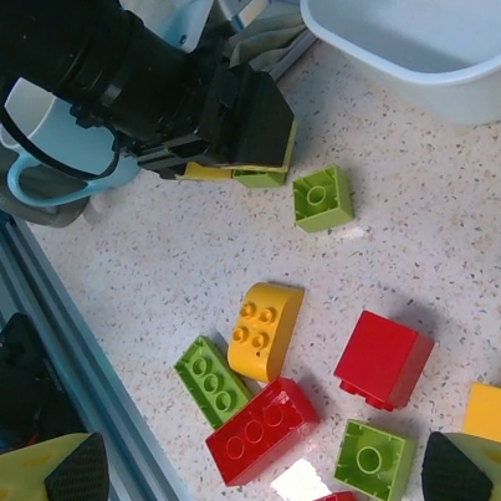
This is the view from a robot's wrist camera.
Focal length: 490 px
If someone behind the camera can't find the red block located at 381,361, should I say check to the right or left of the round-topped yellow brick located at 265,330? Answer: right
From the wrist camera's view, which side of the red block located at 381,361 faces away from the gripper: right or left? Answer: right
